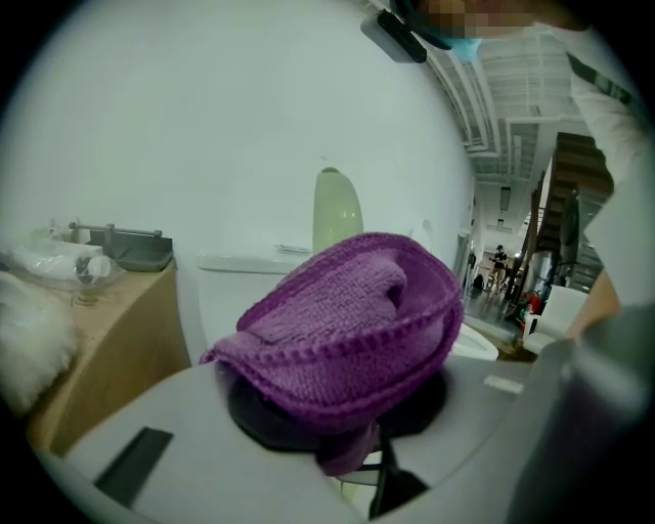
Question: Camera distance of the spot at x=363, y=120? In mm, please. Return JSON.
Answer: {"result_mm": 536}

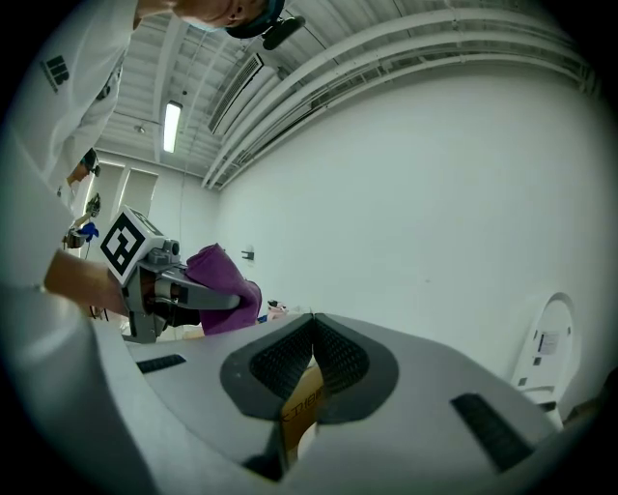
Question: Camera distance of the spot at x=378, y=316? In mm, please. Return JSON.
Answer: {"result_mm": 729}

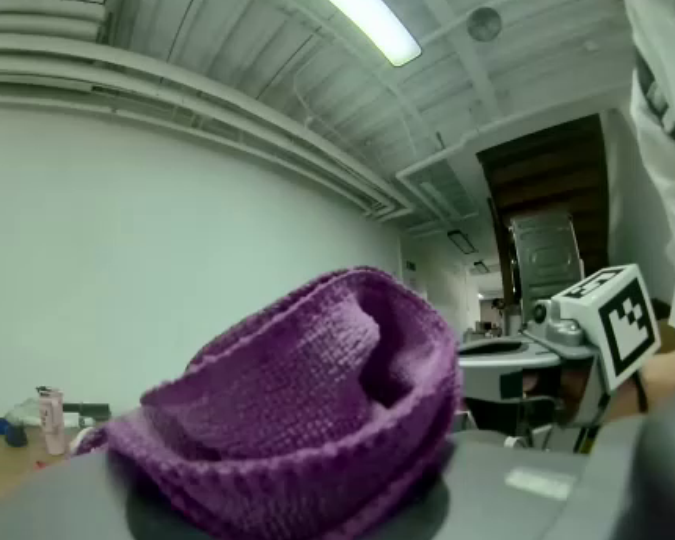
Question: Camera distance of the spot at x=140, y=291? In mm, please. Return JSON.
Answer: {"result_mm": 1047}

